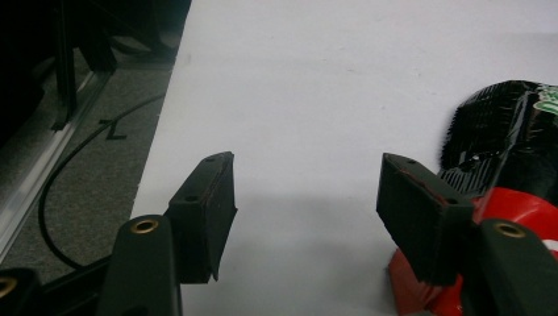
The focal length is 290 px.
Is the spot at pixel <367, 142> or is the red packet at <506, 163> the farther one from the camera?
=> Farther: the spot at pixel <367, 142>
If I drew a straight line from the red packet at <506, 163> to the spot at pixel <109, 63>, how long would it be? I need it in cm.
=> Looks like 136 cm.
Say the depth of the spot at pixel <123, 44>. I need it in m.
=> About 1.19 m from the camera.
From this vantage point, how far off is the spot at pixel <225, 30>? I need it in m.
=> Maybe 0.22 m.
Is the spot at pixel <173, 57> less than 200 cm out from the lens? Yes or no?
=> Yes.
